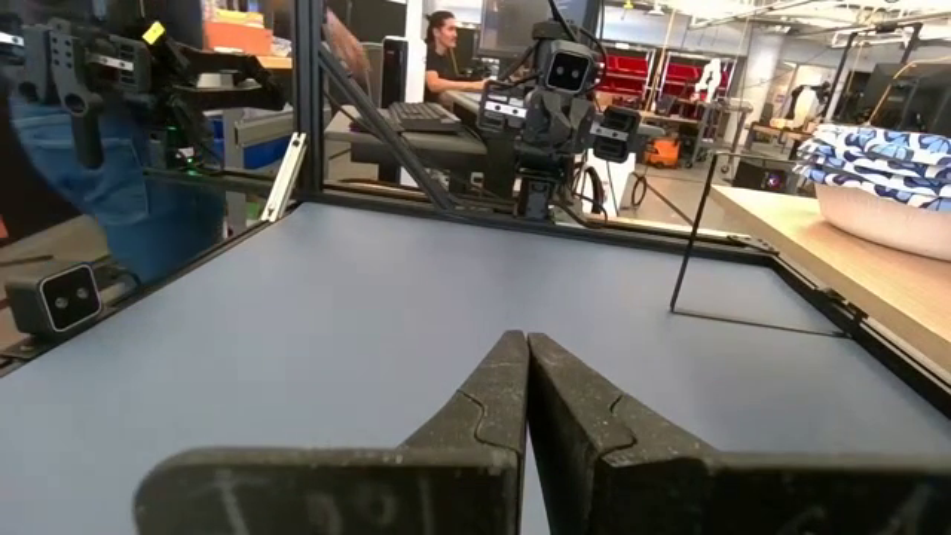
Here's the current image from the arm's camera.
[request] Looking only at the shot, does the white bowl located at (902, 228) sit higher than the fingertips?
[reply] Yes
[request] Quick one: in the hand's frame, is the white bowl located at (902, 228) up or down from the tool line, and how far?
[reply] Down: 3.2 centimeters
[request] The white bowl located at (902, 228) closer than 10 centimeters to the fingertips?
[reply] No
